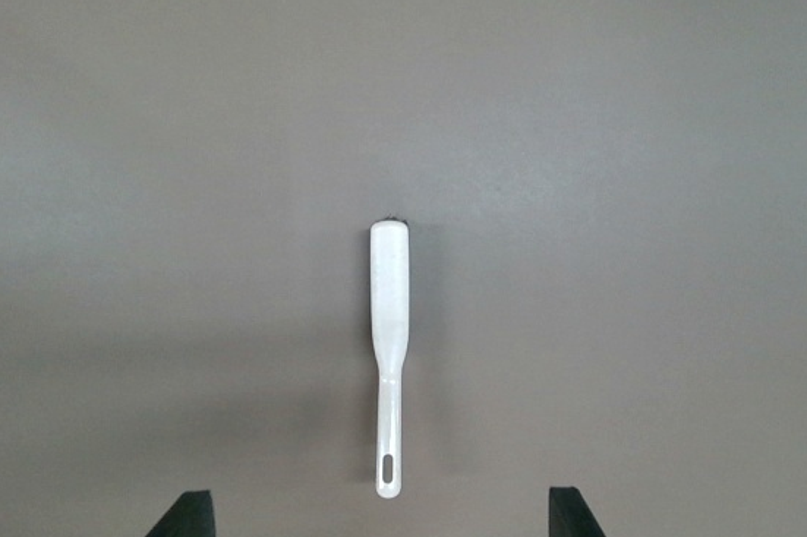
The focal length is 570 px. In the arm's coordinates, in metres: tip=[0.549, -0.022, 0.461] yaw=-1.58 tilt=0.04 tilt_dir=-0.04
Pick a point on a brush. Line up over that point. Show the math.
Brush: pixel (388, 319)
Going straight down, the gripper lands at: (405, 320)
Offset right in the picture ≈ -0.017 m
Offset up in the picture ≈ 0.001 m
Picture right, in the arm's axes = (cos(yaw), sin(yaw)) = (cos(-1.58), sin(-1.58)) = (-0.009, -1.000)
Picture up, in the arm's axes = (-sin(yaw), cos(yaw)) = (1.000, -0.009)
Move = offset right × picture right + offset up × picture up = -0.017 × (-0.009, -1.000) + 0.001 × (1.000, -0.009) = (0.001, 0.017) m
Goal = tip + move = (0.549, -0.022) + (0.001, 0.017) = (0.550, -0.005) m
Distance to move = √(0.001² + 0.017²) = 0.017 m
Already lined up (within 0.02 m)? 0.017 < 0.02, so yes
